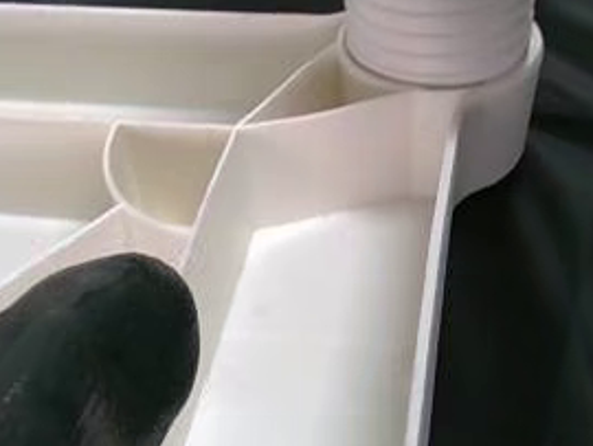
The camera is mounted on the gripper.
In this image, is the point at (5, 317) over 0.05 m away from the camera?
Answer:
Yes.
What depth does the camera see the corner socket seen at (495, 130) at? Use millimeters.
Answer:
229 mm.
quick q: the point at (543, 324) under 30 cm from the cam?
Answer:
Yes.
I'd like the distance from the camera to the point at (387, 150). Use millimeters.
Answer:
224 mm.
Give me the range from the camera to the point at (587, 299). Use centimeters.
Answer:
20.1 cm.
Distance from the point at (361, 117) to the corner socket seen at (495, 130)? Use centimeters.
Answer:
3.6 cm.
